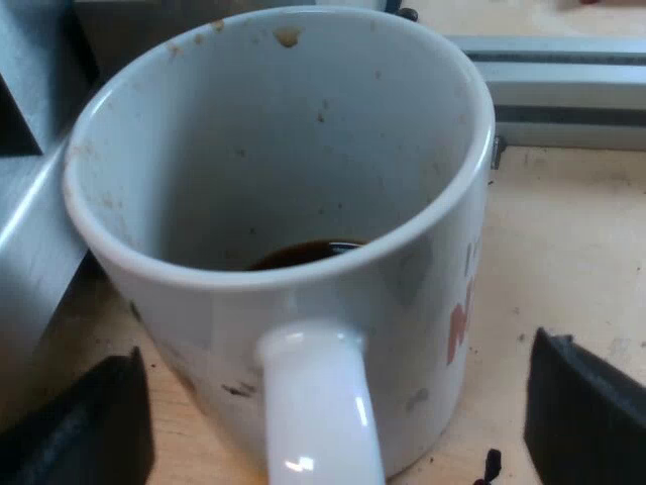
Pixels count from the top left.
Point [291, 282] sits ten centimetres from the camera.
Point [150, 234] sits fifteen centimetres from the camera.
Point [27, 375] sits twenty-one centimetres from the camera.
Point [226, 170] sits seventeen centimetres from the camera.
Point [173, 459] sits eighteen centimetres from the camera.
